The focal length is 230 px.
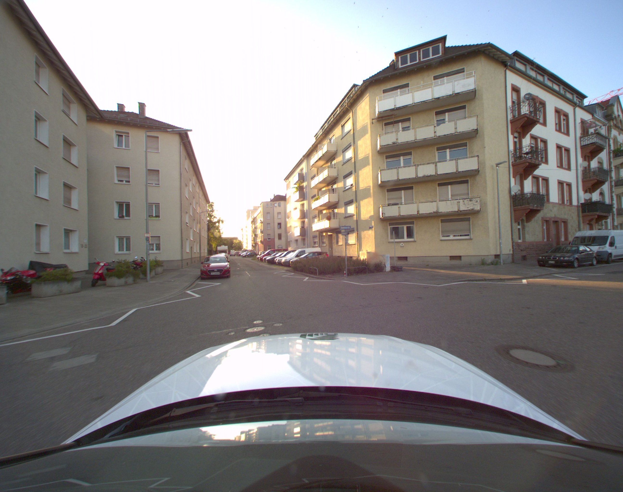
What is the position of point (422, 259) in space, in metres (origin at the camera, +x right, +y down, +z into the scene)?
(8.50, 1.19, 18.50)

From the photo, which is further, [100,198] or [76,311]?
[100,198]

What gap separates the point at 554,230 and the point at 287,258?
25.8 m

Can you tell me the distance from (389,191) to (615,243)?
53.2ft

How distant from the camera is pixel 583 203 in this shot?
23632mm

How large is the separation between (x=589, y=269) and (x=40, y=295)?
26.8 m

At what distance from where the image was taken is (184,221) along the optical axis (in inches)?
994

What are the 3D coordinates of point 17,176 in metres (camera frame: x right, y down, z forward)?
(-13.11, -2.96, 10.26)

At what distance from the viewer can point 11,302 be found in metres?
7.78

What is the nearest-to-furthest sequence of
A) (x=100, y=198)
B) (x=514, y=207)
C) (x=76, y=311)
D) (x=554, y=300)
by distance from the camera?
(x=554, y=300), (x=76, y=311), (x=514, y=207), (x=100, y=198)

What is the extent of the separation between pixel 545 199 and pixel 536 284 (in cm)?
1450

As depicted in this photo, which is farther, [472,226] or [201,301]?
[472,226]

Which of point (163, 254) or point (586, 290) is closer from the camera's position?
point (586, 290)

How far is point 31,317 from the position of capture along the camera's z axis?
6.34 metres

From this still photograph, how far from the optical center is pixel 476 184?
17.2 meters

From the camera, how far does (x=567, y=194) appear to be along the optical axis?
23.2 m

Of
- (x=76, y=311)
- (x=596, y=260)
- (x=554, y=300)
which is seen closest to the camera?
(x=554, y=300)

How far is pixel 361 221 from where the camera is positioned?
71.2 feet

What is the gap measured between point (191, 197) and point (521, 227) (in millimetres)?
35889

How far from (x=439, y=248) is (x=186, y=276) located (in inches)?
727

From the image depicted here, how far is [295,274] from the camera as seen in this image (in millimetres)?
15889

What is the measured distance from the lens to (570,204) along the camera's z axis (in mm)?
22972

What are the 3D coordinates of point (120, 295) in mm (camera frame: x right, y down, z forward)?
(-7607, 1971, 9077)
